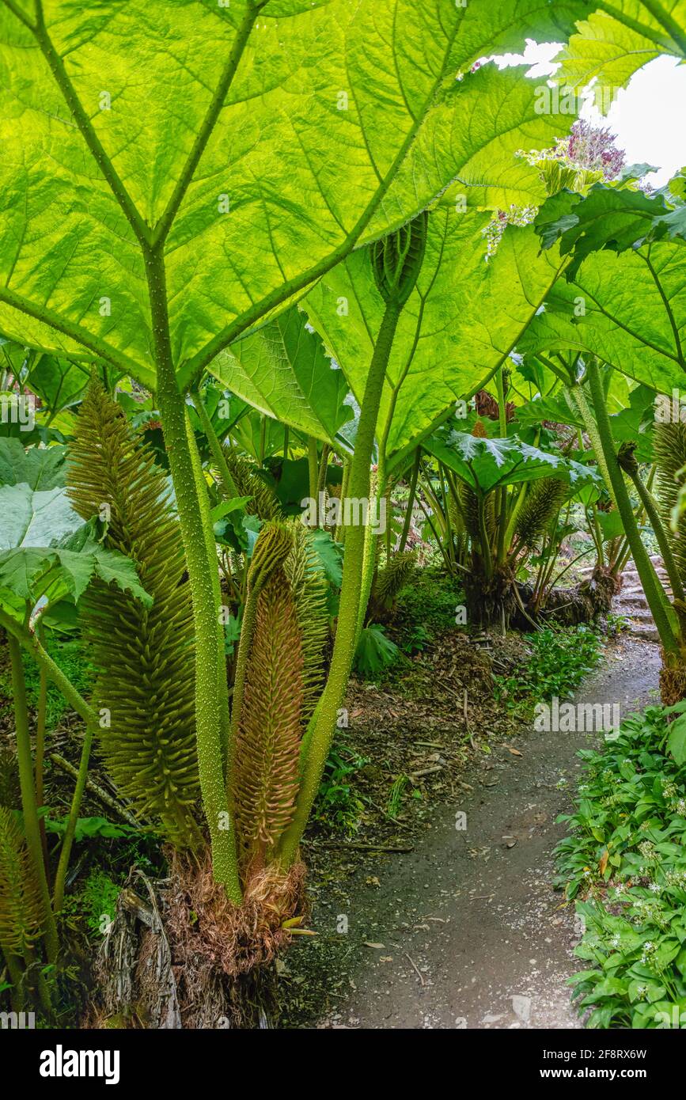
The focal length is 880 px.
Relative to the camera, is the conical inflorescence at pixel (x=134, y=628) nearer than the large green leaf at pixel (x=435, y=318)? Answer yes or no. yes
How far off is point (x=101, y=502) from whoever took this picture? It's about 169.5 cm away.
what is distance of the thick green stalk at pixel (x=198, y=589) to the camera I'd say 161.7 cm.
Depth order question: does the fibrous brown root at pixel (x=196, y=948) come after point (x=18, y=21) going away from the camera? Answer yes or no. yes
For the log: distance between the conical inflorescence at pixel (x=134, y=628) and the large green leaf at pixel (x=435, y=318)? Approximately 126.2 cm.
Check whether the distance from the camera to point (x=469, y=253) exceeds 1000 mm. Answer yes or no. yes
